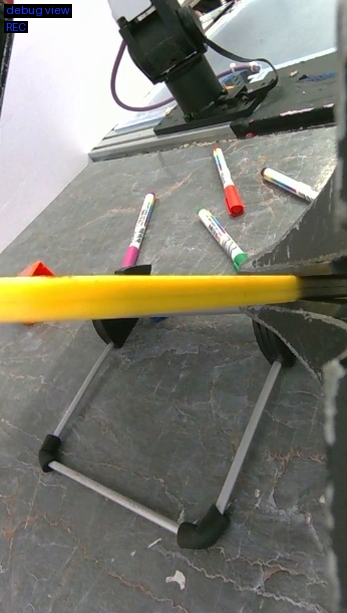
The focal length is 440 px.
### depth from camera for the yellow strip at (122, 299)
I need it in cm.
Maybe 6.4 centimetres.

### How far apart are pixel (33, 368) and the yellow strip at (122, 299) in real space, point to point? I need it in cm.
~36.2 centimetres

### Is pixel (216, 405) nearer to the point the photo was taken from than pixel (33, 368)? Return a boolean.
True

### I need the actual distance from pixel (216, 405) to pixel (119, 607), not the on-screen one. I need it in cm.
That's roughly 10.6 centimetres.

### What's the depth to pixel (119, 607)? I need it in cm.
It's roughly 21.2 centimetres from the lens.

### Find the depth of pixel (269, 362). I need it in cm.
Around 25.2 centimetres.

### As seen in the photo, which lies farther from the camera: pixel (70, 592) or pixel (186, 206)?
That would be pixel (186, 206).

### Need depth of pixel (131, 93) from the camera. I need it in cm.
I'd estimate 84.8 centimetres.

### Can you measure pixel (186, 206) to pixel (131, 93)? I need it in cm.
About 52.8 centimetres.

